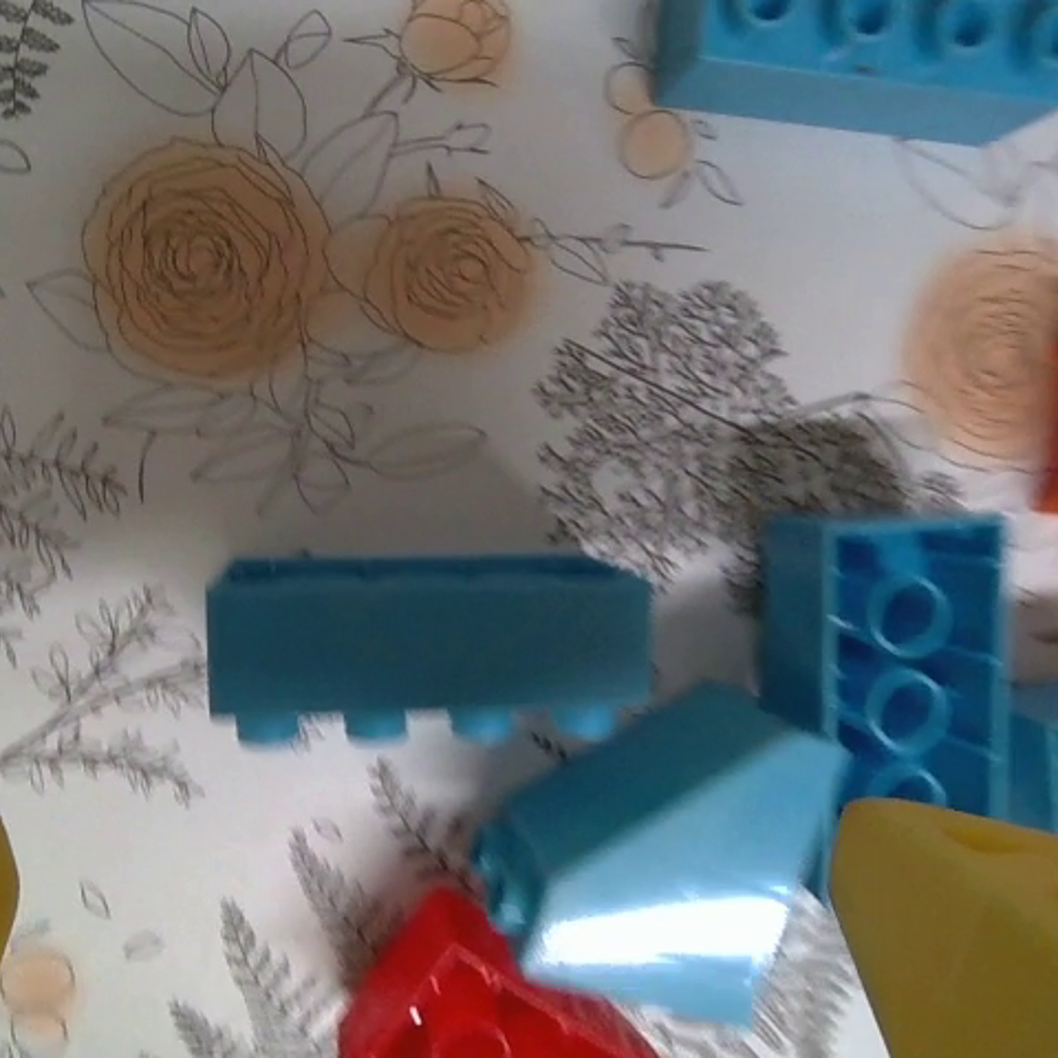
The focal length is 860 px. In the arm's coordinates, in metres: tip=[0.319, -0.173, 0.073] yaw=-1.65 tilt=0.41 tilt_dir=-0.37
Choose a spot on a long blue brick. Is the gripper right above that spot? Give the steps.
Long blue brick: at (433, 640)
Spot straight below the gripper: (394, 752)
Offset right in the image ~ 0.006 m
Offset up in the image ~ 0.018 m
Image right, in the arm's axes = (cos(yaw), sin(yaw)) = (cos(-1.65), sin(-1.65)) = (-0.079, -0.997)
Image up, in the arm's axes = (-sin(yaw), cos(yaw)) = (0.997, -0.079)
Move = offset right * image right + offset up * image up = 0.006 * (-0.079, -0.997) + 0.018 * (0.997, -0.079) = (0.017, -0.007) m
Goal = tip + move = (0.319, -0.173) + (0.017, -0.007) = (0.336, -0.180) m
Distance to move = sqrt(0.017**2 + (-0.007)**2) = 0.018 m
Lined up (within 0.02 m)? 0.018 < 0.02, so yes
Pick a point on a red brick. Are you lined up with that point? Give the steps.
Red brick: at (488, 1003)
Spot straight below the gripper: (394, 752)
Offset right in the image ~ 0.016 m
Offset up in the image ~ -0.045 m
Image right, in the arm's axes = (cos(yaw), sin(yaw)) = (cos(-1.65), sin(-1.65)) = (-0.079, -0.997)
Image up, in the arm's axes = (-sin(yaw), cos(yaw)) = (0.997, -0.079)
Move = offset right * image right + offset up * image up = 0.016 * (-0.079, -0.997) + (-0.045) * (0.997, -0.079) = (-0.046, -0.012) m
Goal = tip + move = (0.319, -0.173) + (-0.046, -0.012) = (0.273, -0.185) m
Distance to move = sqrt((-0.046)**2 + (-0.012)**2) = 0.048 m
Lined up (within 0.02 m)? 0.048 >= 0.02, so no
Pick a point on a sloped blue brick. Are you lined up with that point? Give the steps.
Sloped blue brick: at (664, 884)
Spot straight below the gripper: (394, 752)
Offset right in the image ~ 0.040 m
Offset up in the image ~ -0.021 m
Image right, in the arm's axes = (cos(yaw), sin(yaw)) = (cos(-1.65), sin(-1.65)) = (-0.079, -0.997)
Image up, in the arm's axes = (-sin(yaw), cos(yaw)) = (0.997, -0.079)
Move = offset right * image right + offset up * image up = 0.040 * (-0.079, -0.997) + (-0.021) * (0.997, -0.079) = (-0.024, -0.038) m
Goal = tip + move = (0.319, -0.173) + (-0.024, -0.038) = (0.295, -0.211) m
Distance to move = sqrt((-0.024)**2 + (-0.038)**2) = 0.045 m
Lined up (within 0.02 m)? 0.045 >= 0.02, so no
